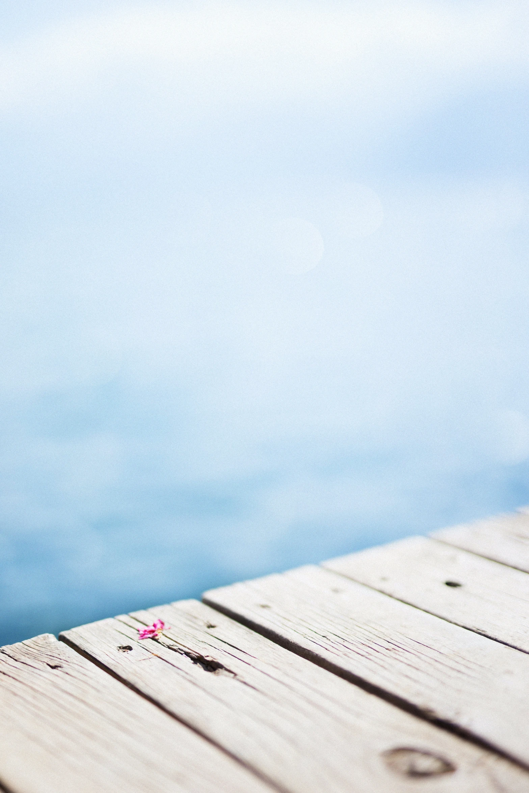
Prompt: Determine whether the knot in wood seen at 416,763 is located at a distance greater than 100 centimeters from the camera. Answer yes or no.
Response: No.

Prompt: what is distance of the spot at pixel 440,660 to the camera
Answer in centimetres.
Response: About 64.5 centimeters.

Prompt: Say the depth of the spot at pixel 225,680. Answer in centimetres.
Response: About 61.6 centimeters.

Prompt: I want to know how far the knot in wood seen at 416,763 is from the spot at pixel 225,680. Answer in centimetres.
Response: About 14.3 centimeters.

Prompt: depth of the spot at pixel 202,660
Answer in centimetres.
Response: About 64.5 centimeters.

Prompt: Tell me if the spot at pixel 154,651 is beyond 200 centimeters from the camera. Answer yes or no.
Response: No.

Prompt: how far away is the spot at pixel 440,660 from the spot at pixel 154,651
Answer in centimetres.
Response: About 19.5 centimeters.

